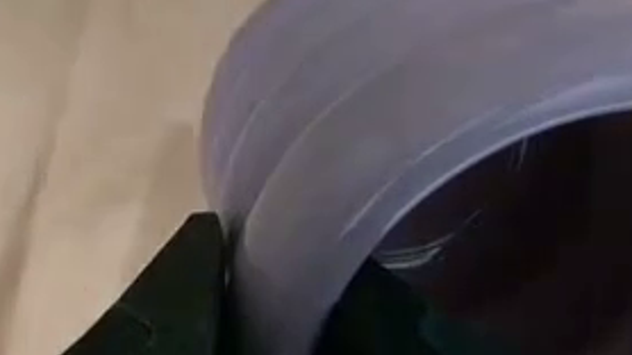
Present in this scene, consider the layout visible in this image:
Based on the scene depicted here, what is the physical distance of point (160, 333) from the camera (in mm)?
68

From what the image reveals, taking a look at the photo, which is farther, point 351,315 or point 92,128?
point 92,128

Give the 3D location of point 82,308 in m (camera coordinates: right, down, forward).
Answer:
(-0.105, 0.059, 0.324)

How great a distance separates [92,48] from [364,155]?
0.763 feet

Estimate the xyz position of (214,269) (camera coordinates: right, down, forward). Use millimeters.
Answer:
(-12, 11, 85)

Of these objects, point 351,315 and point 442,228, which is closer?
point 351,315

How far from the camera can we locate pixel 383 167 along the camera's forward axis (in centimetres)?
7.9

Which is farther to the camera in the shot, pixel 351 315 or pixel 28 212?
pixel 28 212

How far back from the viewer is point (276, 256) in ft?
0.278

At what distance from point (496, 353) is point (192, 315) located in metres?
0.028

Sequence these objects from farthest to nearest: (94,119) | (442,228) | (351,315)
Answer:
(94,119) → (442,228) → (351,315)

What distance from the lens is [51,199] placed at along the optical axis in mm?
301

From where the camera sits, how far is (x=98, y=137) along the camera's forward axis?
30.1 cm

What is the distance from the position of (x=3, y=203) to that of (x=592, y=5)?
26.3 centimetres

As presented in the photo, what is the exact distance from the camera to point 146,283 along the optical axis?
0.262ft

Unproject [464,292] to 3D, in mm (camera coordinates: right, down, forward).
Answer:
(27, 21, 149)

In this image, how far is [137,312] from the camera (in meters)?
0.072

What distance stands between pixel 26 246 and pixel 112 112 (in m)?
0.069

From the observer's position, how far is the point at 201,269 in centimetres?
8.5

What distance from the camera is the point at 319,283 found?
0.264 ft

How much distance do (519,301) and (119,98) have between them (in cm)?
20.0

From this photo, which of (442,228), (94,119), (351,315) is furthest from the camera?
(94,119)
